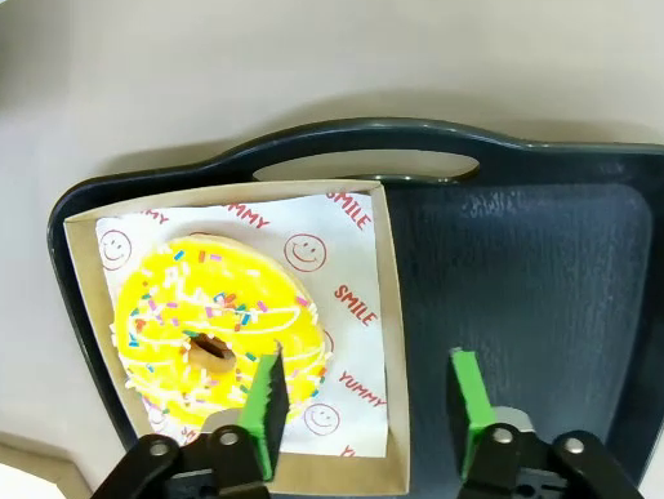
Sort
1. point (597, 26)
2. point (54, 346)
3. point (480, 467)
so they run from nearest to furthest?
point (480, 467) → point (597, 26) → point (54, 346)

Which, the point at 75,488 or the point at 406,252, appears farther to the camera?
the point at 75,488

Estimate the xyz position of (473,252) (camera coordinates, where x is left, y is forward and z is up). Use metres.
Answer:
(-0.058, 0.186, -0.001)

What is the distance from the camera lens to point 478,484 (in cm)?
8.1

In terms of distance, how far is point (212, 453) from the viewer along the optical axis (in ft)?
0.311

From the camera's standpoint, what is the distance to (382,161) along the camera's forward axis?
0.577 ft

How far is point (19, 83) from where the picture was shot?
0.187 meters

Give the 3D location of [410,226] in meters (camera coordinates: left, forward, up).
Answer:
(-0.032, 0.186, 0.009)

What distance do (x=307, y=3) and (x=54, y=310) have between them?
210 mm

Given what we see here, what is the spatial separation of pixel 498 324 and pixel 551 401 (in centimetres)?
5.8

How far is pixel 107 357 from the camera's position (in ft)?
0.638

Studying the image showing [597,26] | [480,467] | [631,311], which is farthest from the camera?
[631,311]

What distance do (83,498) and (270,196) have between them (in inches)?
11.92

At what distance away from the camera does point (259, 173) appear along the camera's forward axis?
0.178 meters

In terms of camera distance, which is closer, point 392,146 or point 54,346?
point 392,146

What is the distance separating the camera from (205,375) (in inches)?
7.23

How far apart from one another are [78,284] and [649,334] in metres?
0.267

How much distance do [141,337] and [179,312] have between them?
24mm

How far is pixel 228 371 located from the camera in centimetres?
18.2

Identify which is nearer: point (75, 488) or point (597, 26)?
point (597, 26)

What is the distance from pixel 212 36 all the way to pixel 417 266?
127mm

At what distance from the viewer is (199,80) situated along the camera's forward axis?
178 millimetres

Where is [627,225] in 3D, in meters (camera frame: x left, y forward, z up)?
(-0.126, 0.172, 0.011)
